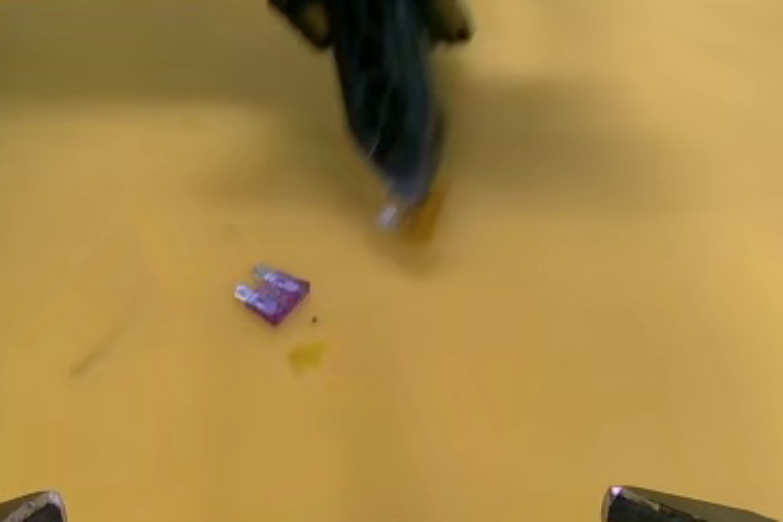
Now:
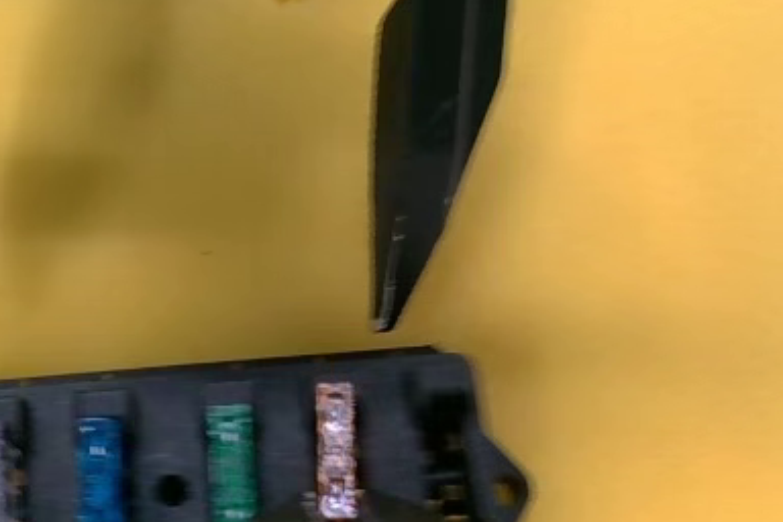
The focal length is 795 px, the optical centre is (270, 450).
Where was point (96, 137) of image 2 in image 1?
[182, 472]
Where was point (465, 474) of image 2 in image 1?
out of view
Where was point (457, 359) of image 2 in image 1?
out of view
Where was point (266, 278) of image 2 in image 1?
out of view
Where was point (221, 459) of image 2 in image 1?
out of view
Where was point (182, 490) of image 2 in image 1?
out of view
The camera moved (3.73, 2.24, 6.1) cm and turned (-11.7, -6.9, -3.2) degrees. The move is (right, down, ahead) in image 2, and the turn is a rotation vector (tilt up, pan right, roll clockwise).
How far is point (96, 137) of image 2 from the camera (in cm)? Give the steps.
Same point in image 1: (182, 472)
Lens distortion: small
Corrected for the turn = (182, 472) rotated by (11.7, 6.9, 3.2) degrees = (281, 306)
Disparity in x = 281 − 96 = 185 px
Pixels from centre = 281 − 270 = 11 px
Depth = (focal length × move right − pixels from centre × move ahead) / disparity = (795 × 3.73 − 11 × 6.1) / 185 = (2965.35 − 67.1) / 185 = 2898.25 / 185 = 15.7 cm
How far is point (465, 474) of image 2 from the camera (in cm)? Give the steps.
Same point in image 1: out of view, so can't triangulate
Depth ≈ 11.4 cm
